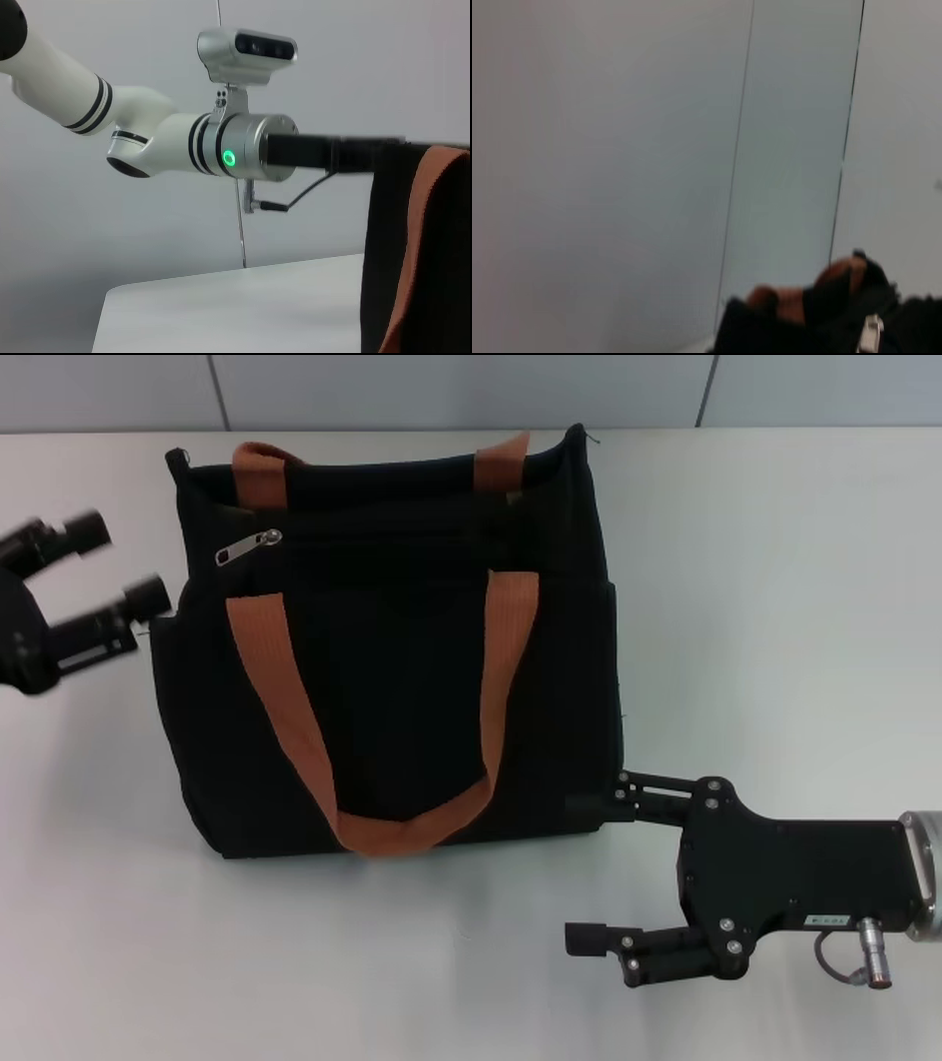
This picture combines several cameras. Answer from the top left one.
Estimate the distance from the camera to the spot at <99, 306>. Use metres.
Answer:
0.859 meters
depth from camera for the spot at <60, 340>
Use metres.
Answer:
0.860 meters
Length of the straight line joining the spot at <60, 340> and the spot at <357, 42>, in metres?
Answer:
0.592 meters
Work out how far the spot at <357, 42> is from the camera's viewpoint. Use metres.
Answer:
0.850 meters
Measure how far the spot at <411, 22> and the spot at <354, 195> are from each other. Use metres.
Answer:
0.254 meters
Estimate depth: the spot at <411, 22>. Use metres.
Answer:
0.854 meters
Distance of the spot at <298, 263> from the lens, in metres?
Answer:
0.853 meters
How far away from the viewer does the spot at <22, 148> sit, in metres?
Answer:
0.817 meters
